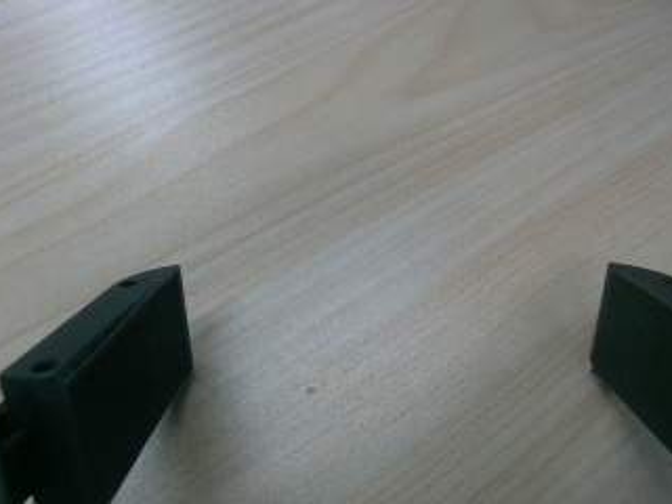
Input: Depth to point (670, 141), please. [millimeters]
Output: 128
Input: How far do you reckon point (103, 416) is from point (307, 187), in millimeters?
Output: 76
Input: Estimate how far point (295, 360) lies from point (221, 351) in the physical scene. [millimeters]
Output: 17
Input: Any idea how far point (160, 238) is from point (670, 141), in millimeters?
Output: 145
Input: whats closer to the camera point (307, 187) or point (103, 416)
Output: point (103, 416)
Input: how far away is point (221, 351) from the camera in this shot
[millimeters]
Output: 103
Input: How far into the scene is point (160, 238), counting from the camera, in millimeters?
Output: 117
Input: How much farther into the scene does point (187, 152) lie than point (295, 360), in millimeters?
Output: 28
